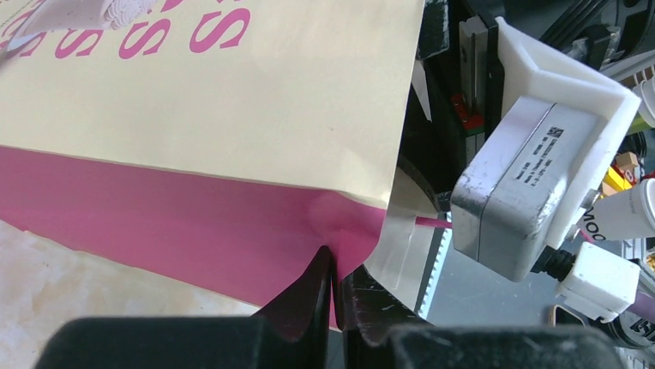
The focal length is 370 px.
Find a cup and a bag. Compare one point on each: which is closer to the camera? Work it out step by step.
Cup: pixel (641, 212), depth ≈ 53.5 cm
Bag: pixel (184, 124), depth ≈ 11.7 cm
Compare the depths: 11.7 < 53.5
Closer: bag
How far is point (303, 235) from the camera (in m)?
0.123
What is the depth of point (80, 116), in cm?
13.7
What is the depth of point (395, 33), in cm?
10.1
